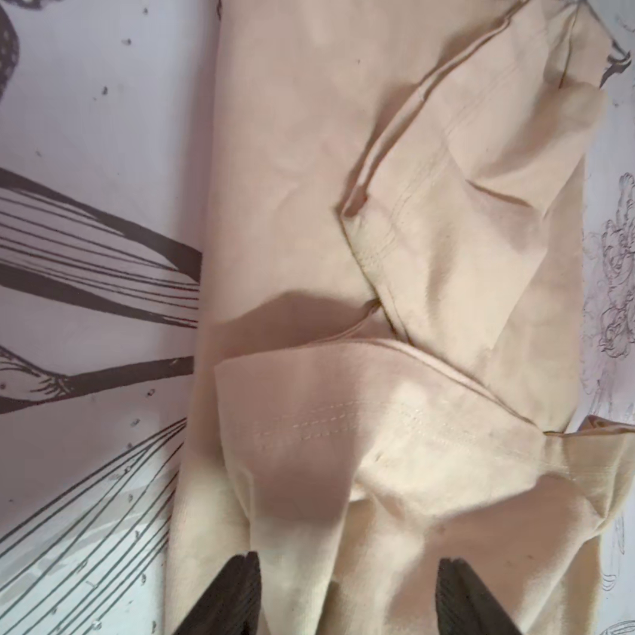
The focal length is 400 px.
From fingertips to the beige t-shirt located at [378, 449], what's the distance?
0.047 m

